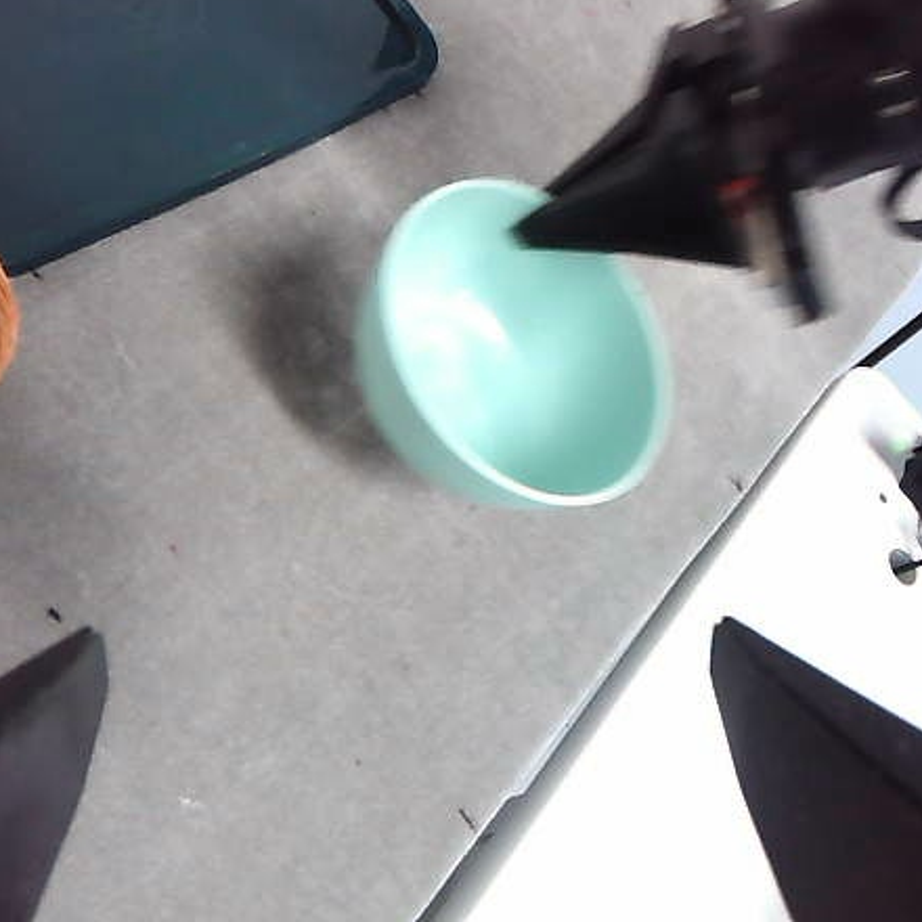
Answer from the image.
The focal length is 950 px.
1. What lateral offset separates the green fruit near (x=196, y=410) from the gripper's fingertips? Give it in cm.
This image doesn't seem to have a green fruit in it.
